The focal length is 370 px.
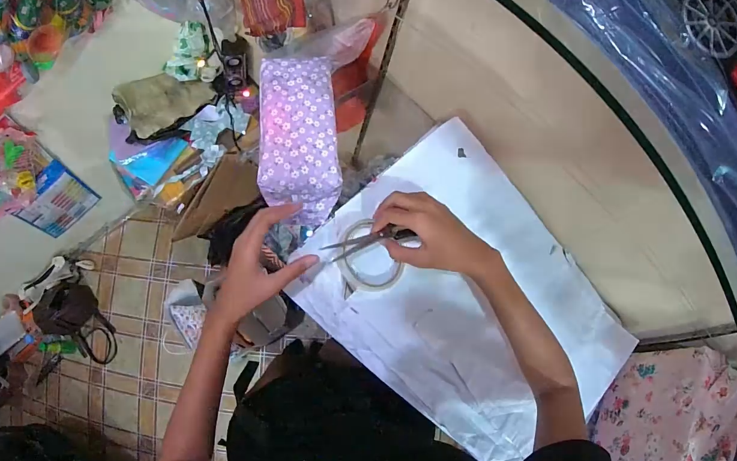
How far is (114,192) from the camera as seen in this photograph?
1304mm

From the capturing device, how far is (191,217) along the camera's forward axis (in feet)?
3.28

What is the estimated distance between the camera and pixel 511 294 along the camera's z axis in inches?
16.10

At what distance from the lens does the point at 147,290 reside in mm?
1295

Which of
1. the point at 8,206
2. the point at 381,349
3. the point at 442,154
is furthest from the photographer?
the point at 8,206

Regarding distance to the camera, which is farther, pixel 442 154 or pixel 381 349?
pixel 442 154

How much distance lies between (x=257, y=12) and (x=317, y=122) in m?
0.21

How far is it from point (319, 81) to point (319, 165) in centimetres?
13.2

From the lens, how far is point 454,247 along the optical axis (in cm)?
40.2

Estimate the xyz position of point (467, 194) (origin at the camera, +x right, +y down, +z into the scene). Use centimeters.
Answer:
(14.4, -5.1, 52.1)

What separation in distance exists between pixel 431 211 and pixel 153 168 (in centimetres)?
78.0

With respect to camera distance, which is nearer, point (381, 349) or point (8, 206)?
point (381, 349)

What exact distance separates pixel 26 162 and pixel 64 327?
854mm

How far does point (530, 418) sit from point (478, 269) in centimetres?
26.5

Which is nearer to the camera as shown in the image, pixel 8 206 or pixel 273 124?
pixel 273 124

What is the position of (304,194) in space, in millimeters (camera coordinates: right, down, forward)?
(-80, -46, 459)

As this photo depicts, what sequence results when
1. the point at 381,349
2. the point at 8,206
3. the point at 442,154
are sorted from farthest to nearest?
the point at 8,206
the point at 442,154
the point at 381,349

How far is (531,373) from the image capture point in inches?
16.16

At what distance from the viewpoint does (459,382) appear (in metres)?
0.45

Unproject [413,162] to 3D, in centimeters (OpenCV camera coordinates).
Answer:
(6.4, -9.6, 51.5)

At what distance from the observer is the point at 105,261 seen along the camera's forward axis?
1265mm

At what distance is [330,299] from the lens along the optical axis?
0.45 metres

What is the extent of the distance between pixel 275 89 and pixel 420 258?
290mm
